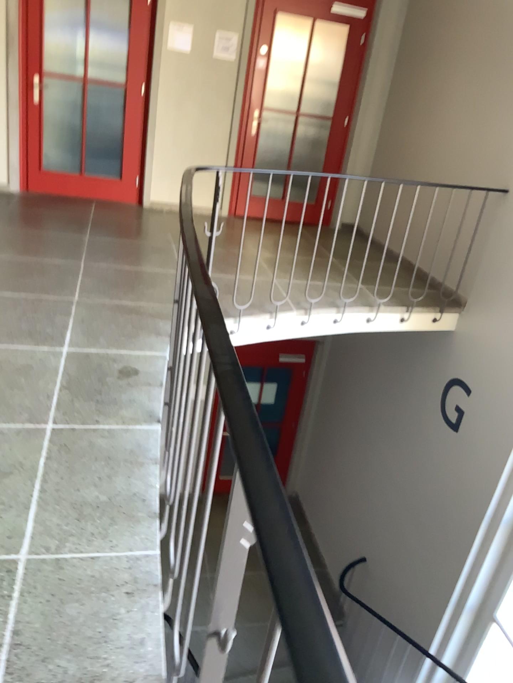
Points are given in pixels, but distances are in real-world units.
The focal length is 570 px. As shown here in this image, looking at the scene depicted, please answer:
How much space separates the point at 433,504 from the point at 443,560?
43 centimetres

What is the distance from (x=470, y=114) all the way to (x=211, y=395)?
13.6 ft

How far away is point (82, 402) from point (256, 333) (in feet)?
5.17

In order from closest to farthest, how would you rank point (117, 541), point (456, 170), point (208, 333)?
point (208, 333), point (117, 541), point (456, 170)

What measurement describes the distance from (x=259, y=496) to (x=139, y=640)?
104 centimetres

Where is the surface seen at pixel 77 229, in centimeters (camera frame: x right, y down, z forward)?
(-149, -91, 473)

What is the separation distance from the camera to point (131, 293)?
3635mm

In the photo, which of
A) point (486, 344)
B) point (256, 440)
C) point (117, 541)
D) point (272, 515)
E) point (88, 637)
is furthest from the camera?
point (486, 344)

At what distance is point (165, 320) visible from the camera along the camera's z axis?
337 centimetres

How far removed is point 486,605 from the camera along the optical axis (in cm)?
426

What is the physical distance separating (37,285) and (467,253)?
311cm

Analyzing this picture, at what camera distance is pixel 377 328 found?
4.23 m

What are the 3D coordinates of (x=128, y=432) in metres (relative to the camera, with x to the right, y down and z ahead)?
(-0.52, 0.37, 2.30)

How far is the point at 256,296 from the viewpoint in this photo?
4039mm

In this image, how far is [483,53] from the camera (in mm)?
4297

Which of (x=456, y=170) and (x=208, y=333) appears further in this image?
(x=456, y=170)

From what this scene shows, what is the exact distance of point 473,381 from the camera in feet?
14.1

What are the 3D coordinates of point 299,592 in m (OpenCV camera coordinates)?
(0.04, 0.26, 0.59)

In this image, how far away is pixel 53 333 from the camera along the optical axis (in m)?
2.98

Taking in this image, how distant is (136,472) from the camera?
82.1 inches

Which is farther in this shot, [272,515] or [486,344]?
[486,344]

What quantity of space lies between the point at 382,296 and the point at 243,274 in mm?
1047
